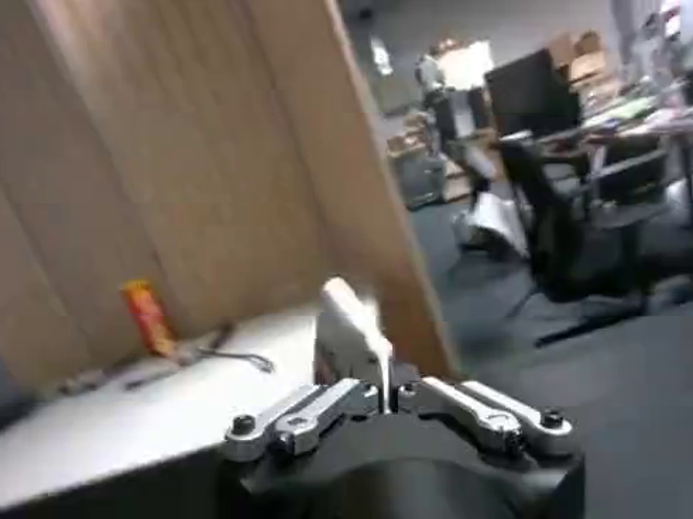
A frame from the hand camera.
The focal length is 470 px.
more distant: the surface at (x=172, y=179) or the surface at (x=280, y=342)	surface at (x=172, y=179)
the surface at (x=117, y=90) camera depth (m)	1.3
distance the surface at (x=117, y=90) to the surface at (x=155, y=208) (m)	0.3
